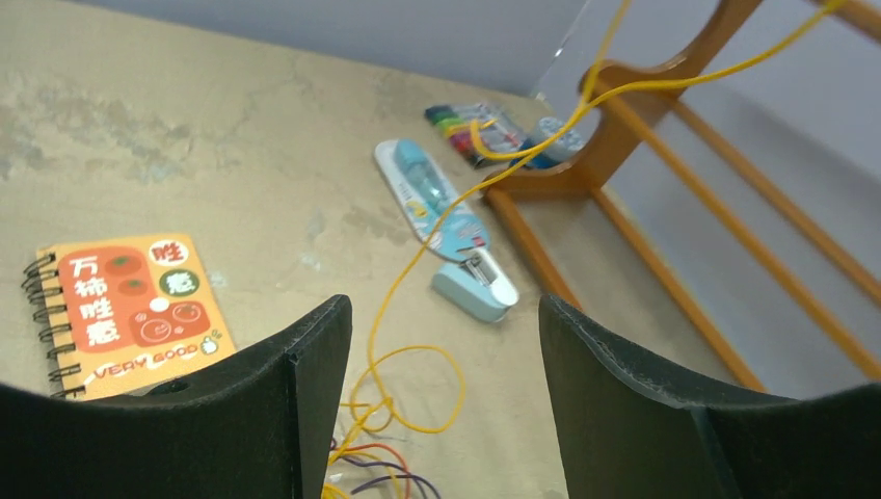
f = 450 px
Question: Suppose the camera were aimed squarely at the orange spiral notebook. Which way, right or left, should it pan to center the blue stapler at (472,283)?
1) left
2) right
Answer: 2

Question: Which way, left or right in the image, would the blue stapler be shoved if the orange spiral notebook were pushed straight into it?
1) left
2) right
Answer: 2

